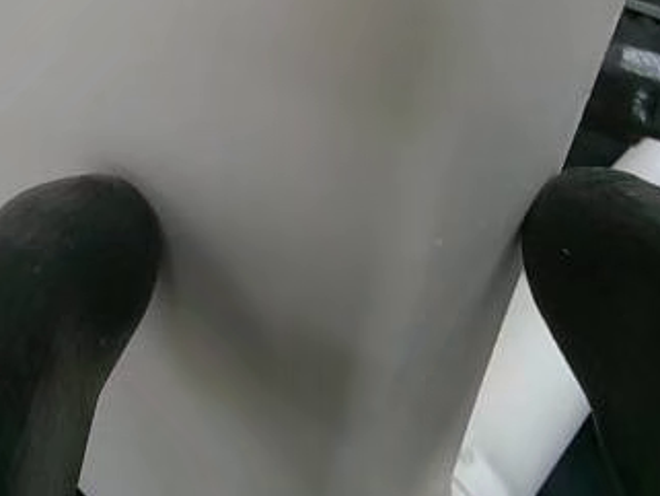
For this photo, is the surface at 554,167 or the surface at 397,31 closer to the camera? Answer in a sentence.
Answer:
Of the surface at 554,167 and the surface at 397,31, the one in front from the camera's view is the surface at 397,31.
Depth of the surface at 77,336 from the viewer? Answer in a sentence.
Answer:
The surface at 77,336 lies at roughly 2.9 inches from the camera.
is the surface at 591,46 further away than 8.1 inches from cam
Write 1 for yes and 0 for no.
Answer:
0
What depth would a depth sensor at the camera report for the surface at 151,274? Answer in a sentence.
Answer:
The surface at 151,274 lies at roughly 3.7 inches from the camera.
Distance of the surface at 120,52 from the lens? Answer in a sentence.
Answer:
From where the picture was taken, the surface at 120,52 is about 3.4 inches away.
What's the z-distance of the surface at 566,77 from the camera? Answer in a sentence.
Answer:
As far as I can tell, the surface at 566,77 is 3.3 inches from the camera.
